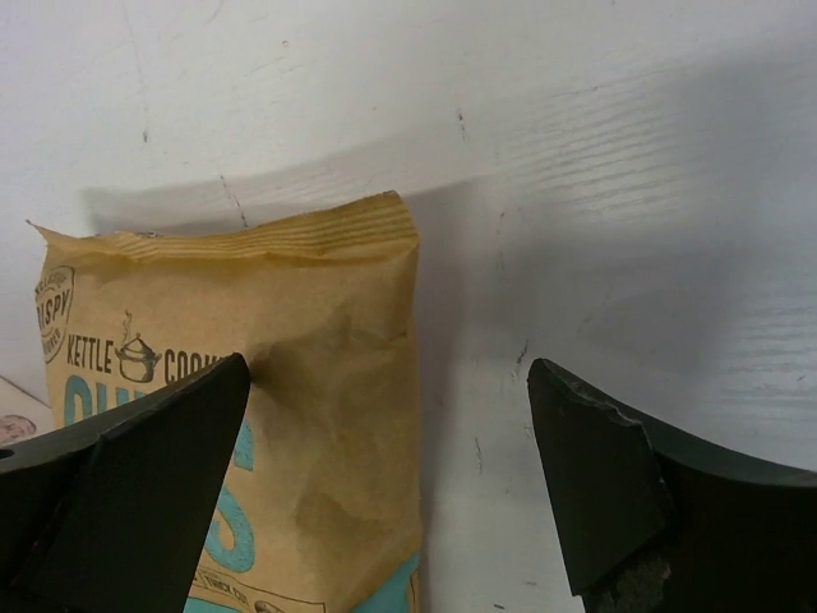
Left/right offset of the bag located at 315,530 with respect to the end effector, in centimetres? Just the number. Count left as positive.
2.2

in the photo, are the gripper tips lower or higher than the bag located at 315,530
higher

